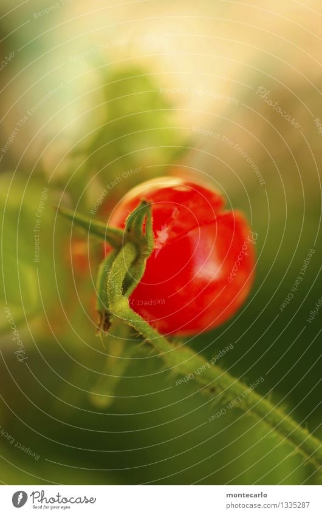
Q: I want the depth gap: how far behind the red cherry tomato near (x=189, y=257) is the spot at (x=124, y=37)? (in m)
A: roughly 0.033m
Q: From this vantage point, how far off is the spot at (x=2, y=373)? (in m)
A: roughly 0.148m
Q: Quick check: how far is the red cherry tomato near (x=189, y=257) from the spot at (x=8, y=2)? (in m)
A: roughly 0.067m
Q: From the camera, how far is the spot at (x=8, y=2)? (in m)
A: roughly 0.149m
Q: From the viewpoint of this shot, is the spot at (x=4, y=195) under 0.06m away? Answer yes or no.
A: no
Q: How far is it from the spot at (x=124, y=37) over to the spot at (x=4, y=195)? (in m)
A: roughly 0.039m
